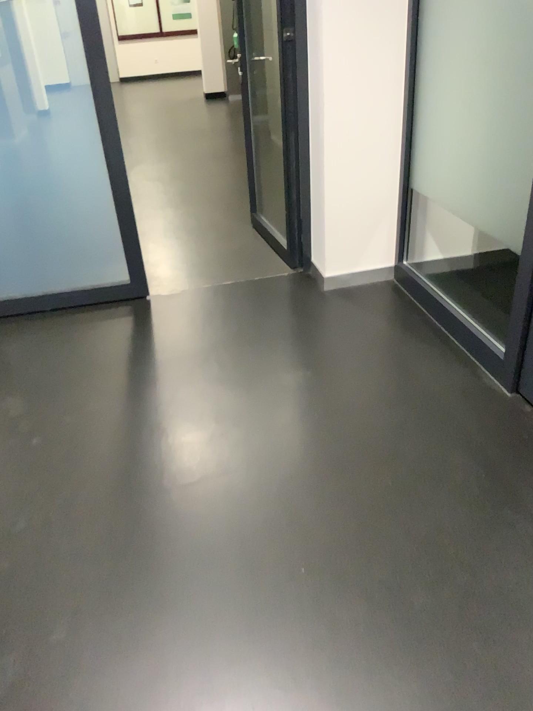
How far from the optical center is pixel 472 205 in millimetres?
2363

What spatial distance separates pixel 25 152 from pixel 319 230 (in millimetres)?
1508

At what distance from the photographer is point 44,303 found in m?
3.20

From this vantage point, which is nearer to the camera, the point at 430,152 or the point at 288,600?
the point at 288,600

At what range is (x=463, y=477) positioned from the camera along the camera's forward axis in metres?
1.93

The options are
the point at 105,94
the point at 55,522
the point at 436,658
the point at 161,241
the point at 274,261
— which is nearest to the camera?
the point at 436,658

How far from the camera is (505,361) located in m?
2.31

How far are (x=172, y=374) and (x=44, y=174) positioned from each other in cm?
124

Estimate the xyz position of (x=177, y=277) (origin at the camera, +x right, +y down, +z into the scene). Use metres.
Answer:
(-0.51, -0.41, 3.47)

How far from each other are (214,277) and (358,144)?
1.11 meters

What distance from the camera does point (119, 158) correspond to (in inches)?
119

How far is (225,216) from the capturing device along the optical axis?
4.40m

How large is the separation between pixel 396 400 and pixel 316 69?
1586 millimetres

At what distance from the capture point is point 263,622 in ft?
5.03

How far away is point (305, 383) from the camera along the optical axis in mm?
2447

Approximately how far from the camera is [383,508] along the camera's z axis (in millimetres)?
1843

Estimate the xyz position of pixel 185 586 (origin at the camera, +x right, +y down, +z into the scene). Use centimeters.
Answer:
(-22, 66, 165)

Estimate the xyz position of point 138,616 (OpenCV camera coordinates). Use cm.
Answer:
(-33, 71, 157)

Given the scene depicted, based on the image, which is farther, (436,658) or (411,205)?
(411,205)

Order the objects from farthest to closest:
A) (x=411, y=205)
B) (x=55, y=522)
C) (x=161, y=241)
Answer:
(x=161, y=241), (x=411, y=205), (x=55, y=522)

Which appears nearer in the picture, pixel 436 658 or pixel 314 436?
pixel 436 658

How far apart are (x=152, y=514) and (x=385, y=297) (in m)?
1.72

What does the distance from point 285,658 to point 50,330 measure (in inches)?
83.7
